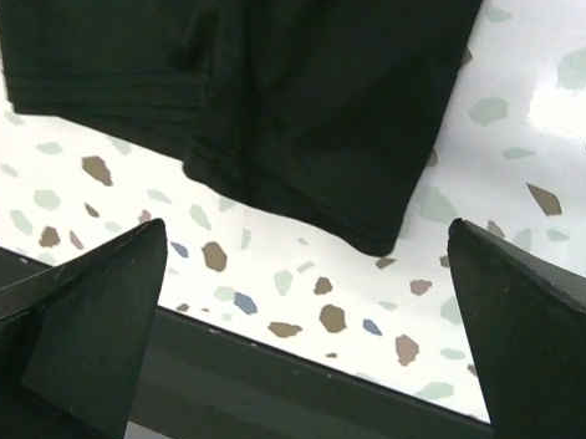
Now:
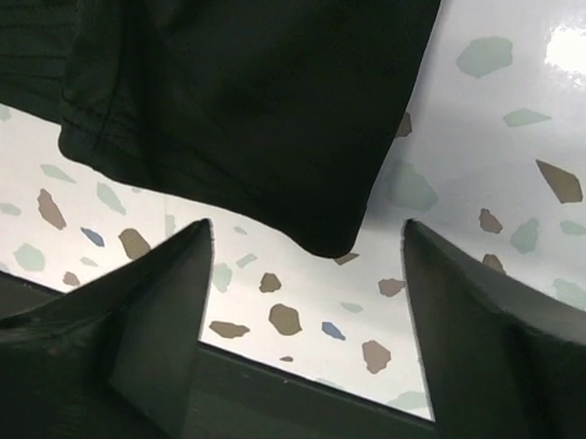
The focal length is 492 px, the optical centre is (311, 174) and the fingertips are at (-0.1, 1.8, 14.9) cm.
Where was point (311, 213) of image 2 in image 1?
[362, 224]
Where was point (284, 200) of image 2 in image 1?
[342, 214]
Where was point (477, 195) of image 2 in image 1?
[485, 210]
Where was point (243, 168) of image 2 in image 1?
[313, 190]
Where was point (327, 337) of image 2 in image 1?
[367, 333]
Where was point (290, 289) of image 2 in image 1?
[339, 291]
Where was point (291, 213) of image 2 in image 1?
[350, 224]
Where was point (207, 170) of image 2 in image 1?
[286, 192]
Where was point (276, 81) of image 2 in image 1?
[343, 127]
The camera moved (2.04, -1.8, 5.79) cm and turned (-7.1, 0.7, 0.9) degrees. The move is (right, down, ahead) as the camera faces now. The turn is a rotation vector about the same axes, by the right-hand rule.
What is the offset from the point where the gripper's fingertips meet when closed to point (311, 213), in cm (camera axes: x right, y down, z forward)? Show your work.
In image 1: (362, 224)
Lens distortion: small
With the camera's turn undone = (362, 224) rotated by (7.1, -0.7, -0.9) degrees = (356, 162)
Parallax in y = 162 - 213 = -51 px
Pixels from centre = 162 - 174 = -12 px
Depth = (focal length * move down - pixels from centre * move ahead) / parallax = (492 * (-1.8) - (-12) * 5.79) / (-51) = (-885.6 - (-69.48)) / (-51) = -816.12 / (-51) = 16.0 cm
Right of the camera = (x - centre x) * depth / focal length = (311 - 311) * 16.0 / 492 = 0.0 cm
Down from the camera = (y - centre y) * depth / focal length = (213 - 174) * 16.0 / 492 = 1.3 cm
From the fingertips = (right, down, depth) - fingertips = (0.0, 1.3, 16.0) - (-0.1, 1.8, 14.9) = (0.1, -0.5, 1.1) cm
Would closing now pinch that exact spot? maybe
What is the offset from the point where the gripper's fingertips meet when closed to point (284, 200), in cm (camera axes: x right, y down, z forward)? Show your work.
In image 1: (342, 214)
Lens distortion: small
With the camera's turn undone = (342, 214) rotated by (7.1, -0.7, -0.9) degrees = (336, 152)
Parallax in x = 336 - 284 = 52 px
Pixels from centre = 336 - 311 = 25 px
Depth = (focal length * move right - pixels from centre * move ahead) / parallax = (492 * 2.04 - 25 * 5.79) / 52 = (1003.68 - 144.75) / 52 = 858.93 / 52 = 16.5 cm
Right of the camera = (x - centre x) * depth / focal length = (284 - 311) * 16.5 / 492 = -0.9 cm
Down from the camera = (y - centre y) * depth / focal length = (200 - 174) * 16.5 / 492 = 0.9 cm
From the fingertips = (right, down, depth) - fingertips = (-0.9, 0.9, 16.5) - (-0.1, 1.8, 14.9) = (-0.8, -0.9, 1.6) cm
Would closing now pinch that exact spot? no
